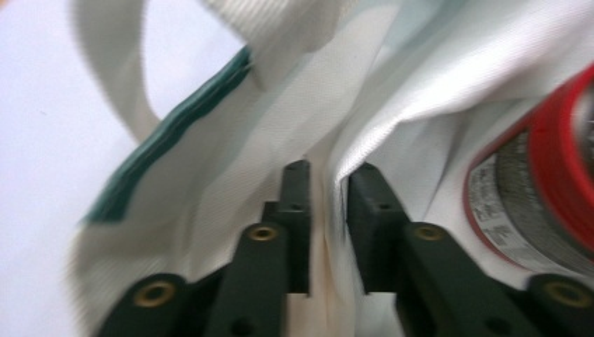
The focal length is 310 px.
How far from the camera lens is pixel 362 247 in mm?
83

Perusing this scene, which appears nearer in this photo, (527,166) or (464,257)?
(464,257)

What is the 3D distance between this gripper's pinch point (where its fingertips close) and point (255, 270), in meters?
0.059

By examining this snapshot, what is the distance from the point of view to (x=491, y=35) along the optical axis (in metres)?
0.100

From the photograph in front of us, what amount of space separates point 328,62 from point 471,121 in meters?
0.078

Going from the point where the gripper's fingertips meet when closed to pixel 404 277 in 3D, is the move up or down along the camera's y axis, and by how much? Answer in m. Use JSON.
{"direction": "down", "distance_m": 0.018}

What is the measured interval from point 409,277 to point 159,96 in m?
0.187

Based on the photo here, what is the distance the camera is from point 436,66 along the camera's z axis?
3.32 inches

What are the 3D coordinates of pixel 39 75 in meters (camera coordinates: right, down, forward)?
(-0.188, -0.068, 0.220)

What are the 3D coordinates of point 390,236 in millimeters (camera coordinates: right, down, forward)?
(23, 17, 75)

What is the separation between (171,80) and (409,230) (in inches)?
7.19

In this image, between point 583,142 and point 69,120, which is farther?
point 69,120

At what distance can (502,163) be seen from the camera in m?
0.108

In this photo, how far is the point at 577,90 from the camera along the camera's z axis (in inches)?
3.20

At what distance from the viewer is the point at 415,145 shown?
14.0cm

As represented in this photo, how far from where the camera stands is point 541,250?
0.102m

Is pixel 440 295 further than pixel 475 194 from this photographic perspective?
No

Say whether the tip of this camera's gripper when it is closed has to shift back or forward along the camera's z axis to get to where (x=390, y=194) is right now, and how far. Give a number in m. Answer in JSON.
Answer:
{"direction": "back", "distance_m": 0.031}

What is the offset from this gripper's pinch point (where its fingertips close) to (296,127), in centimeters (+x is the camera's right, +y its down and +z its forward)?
(-1.0, -2.8, 3.8)

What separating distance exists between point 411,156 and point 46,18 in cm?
28.9

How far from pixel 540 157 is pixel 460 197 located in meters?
0.062

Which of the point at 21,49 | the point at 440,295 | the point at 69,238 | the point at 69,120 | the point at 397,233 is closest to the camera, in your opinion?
the point at 440,295

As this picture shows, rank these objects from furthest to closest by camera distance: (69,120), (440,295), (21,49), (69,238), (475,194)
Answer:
(21,49)
(69,120)
(69,238)
(475,194)
(440,295)

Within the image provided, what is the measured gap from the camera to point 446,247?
0.065 meters

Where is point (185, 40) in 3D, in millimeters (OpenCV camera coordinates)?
(-76, -88, 207)

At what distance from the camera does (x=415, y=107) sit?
0.268 feet

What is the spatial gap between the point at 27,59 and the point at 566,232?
32.8 centimetres
